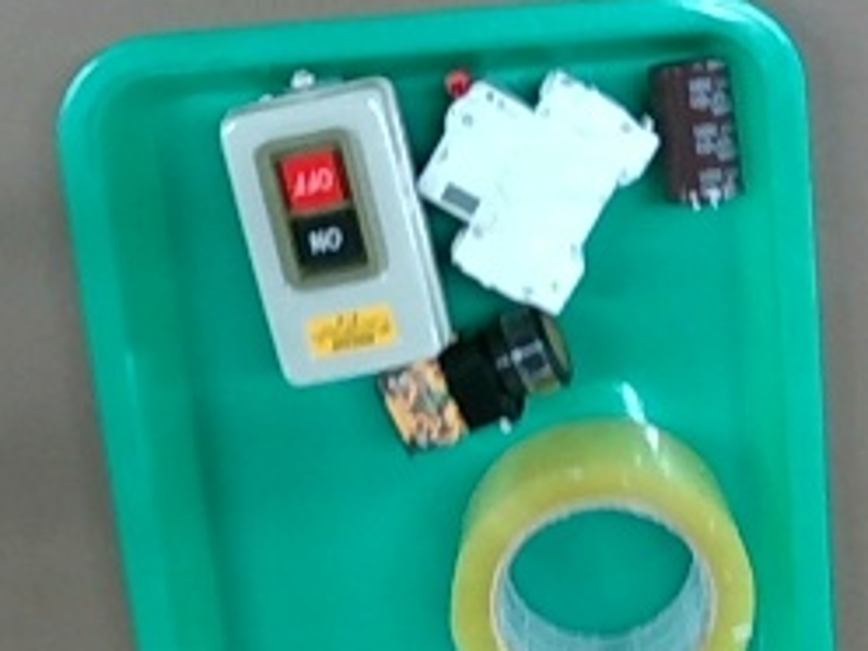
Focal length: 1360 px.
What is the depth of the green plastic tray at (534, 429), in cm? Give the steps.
True span ≈ 26.2 cm
Edge pixels: (111, 469), (821, 402)
Apparent span = √((821 - 111)² + (469 - 402)²) = 713 px
Depth = focal length · true span / apparent span = 1360 · 26.2 / 713 = 50.0 cm
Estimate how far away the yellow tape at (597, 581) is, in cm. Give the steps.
True span ≈ 10.7 cm
Edge pixels: (456, 581), (750, 581)
Apparent span = 750 - 456 = 294 px
Depth = focal length · true span / apparent span = 1360 · 10.7 / 294 = 49.5 cm
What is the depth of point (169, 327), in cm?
50.7
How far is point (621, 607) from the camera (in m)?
0.547
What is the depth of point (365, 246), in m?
0.461
